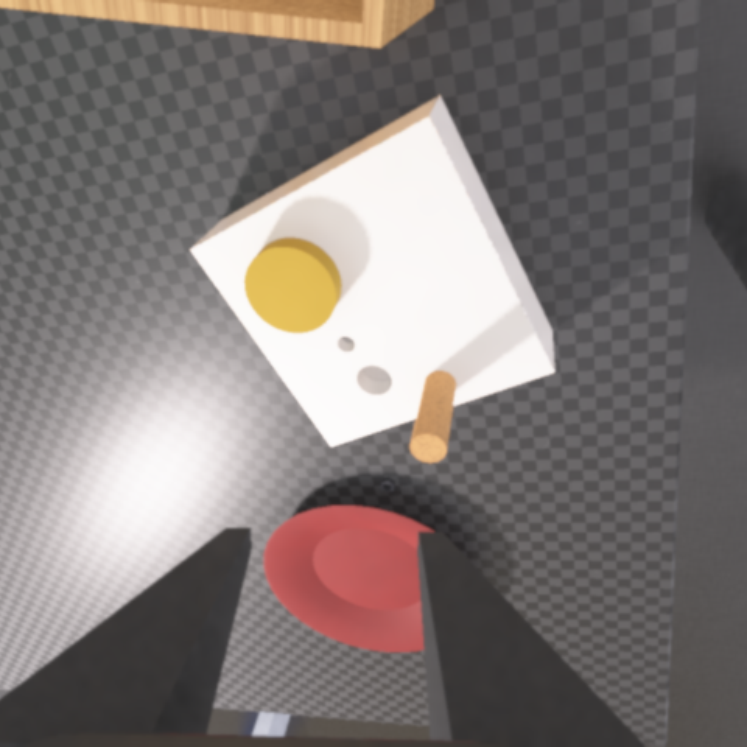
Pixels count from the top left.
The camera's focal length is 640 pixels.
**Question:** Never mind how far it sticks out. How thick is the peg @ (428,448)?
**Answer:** ~0.02 m

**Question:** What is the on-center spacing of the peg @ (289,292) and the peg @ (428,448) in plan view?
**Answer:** ~0.10 m

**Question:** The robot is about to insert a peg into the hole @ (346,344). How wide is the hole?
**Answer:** ~0.01 m

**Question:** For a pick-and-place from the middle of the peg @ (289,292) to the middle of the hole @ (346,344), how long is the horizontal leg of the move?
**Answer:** ~0.04 m

